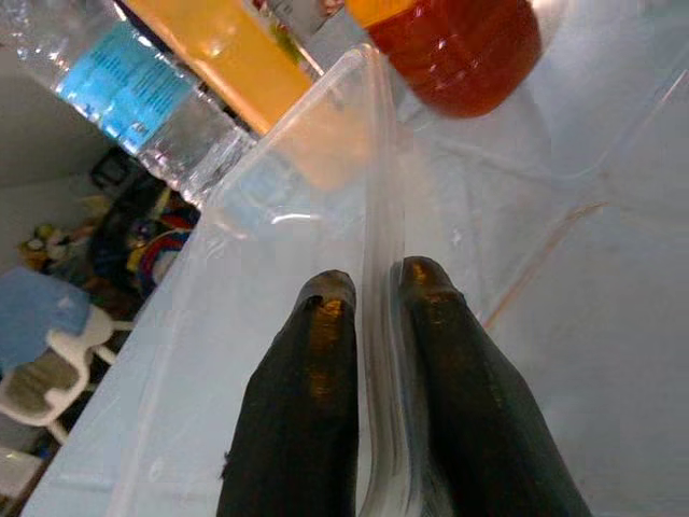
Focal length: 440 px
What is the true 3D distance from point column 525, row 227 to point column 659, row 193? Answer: 3.6 cm
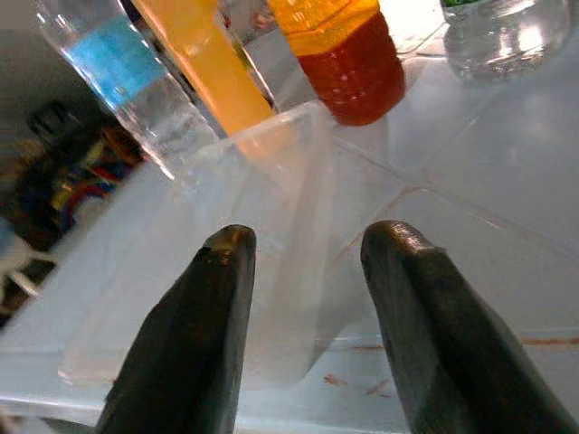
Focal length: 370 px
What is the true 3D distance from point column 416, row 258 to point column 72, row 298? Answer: 31.4 cm
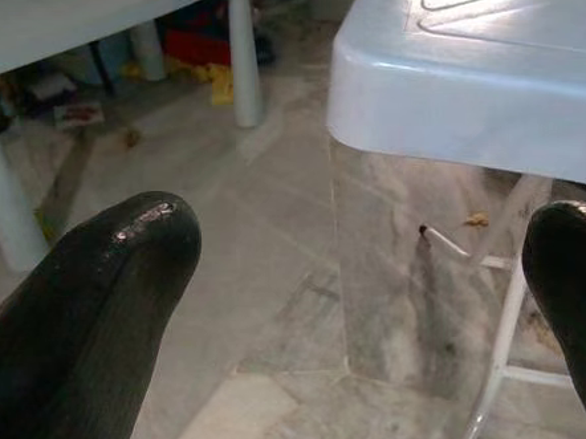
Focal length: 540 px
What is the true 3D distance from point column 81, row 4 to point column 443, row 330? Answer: 90.9 cm
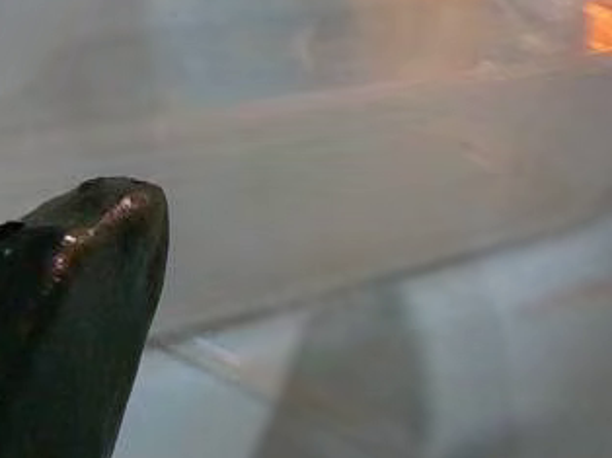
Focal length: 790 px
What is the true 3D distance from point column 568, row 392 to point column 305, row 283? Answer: 5.5 cm
